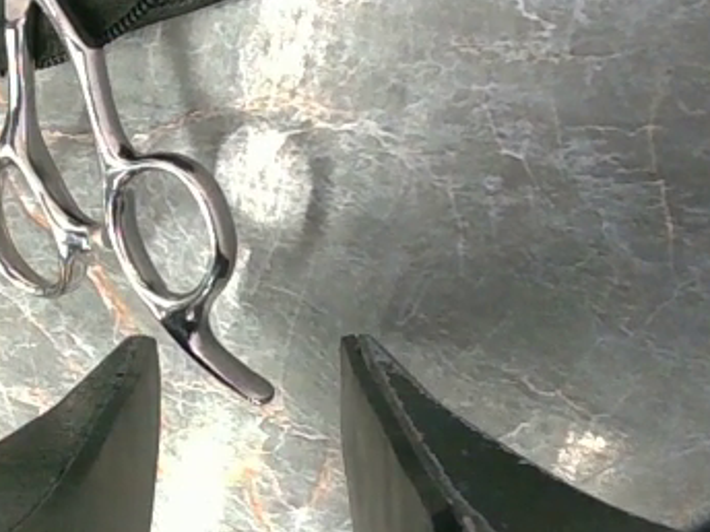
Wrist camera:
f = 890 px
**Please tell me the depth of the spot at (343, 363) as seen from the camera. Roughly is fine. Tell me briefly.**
Approximately 5 in.

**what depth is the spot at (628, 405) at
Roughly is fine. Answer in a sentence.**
The depth is 6 in.

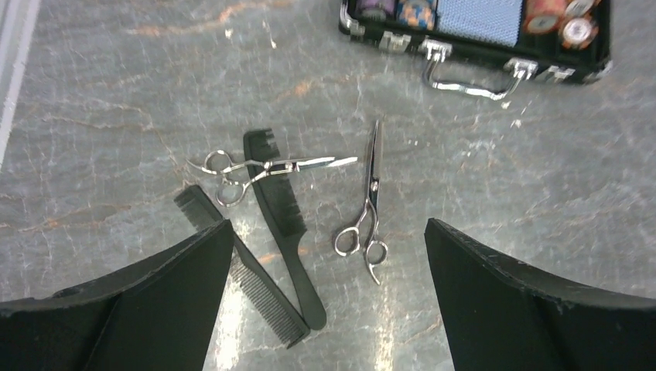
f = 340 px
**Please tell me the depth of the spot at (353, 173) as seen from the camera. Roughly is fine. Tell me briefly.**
Approximately 14 in.

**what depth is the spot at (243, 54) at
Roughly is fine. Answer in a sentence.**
The depth is 14 in.

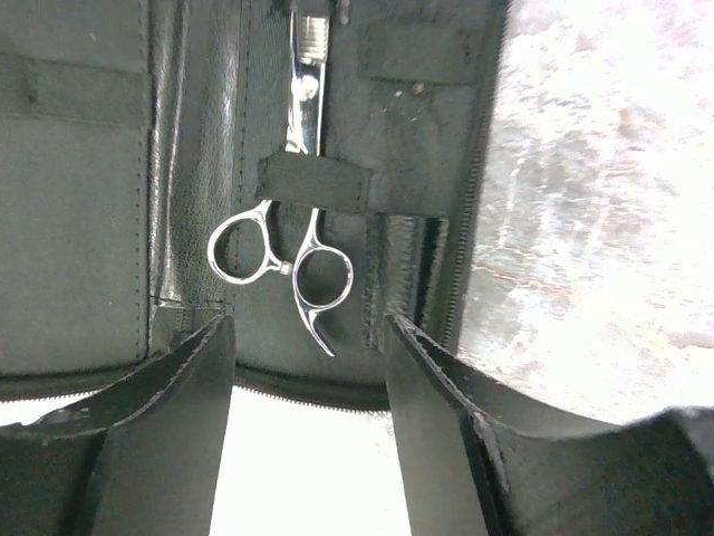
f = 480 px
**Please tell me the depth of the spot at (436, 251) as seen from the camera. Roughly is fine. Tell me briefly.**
Approximately 7 in.

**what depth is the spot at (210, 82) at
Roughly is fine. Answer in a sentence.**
The depth is 7 in.

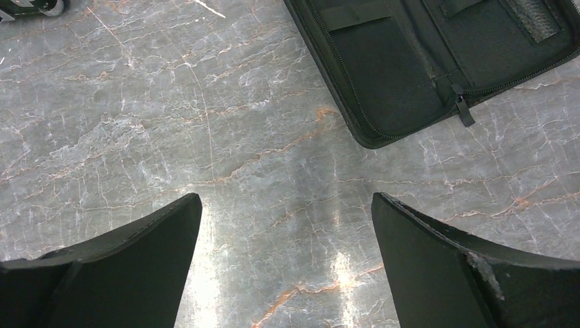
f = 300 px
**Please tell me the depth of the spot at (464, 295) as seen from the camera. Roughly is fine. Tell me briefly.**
Approximately 3 in.

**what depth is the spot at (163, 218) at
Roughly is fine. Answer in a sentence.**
The depth is 4 in.

